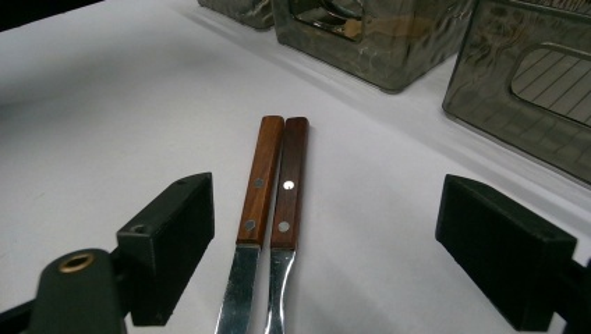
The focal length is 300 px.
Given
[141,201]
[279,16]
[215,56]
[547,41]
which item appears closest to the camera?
[547,41]

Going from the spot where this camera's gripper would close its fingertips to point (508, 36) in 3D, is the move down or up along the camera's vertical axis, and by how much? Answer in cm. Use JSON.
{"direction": "up", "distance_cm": 7.2}

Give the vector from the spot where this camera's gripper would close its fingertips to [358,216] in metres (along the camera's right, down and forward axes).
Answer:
(0.025, 0.020, 0.051)

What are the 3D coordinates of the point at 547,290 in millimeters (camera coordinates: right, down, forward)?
(54, 27, 65)

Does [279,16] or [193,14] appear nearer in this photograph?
[279,16]

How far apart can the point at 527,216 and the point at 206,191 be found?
0.274 ft

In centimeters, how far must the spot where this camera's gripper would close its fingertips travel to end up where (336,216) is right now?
5.8

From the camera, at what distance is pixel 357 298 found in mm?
135

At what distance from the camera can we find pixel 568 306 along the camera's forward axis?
0.199 ft

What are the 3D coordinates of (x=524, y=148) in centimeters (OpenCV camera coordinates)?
(13.3, -1.1, 17.5)

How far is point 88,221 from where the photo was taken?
18.2 cm

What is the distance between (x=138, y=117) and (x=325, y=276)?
202mm

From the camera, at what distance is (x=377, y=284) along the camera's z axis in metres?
0.14

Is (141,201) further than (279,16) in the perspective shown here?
No

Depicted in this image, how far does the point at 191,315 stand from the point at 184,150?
0.12m

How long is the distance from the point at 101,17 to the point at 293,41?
324 millimetres

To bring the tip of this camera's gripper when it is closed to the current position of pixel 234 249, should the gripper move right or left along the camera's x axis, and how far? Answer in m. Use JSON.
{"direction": "left", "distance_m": 0.039}

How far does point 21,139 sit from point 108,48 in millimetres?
158

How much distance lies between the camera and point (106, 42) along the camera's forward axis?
36.5 centimetres

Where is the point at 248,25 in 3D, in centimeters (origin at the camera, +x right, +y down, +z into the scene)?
(-5.2, -16.0, 34.1)

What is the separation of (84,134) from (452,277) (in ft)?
0.91

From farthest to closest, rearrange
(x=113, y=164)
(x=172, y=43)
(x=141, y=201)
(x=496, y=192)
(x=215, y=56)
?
(x=172, y=43) → (x=215, y=56) → (x=113, y=164) → (x=141, y=201) → (x=496, y=192)

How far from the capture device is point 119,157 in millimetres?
219

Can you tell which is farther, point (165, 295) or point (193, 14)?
point (193, 14)

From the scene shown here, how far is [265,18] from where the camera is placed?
322 mm

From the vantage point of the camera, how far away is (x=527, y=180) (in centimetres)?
16.7

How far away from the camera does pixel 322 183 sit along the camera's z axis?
181 millimetres
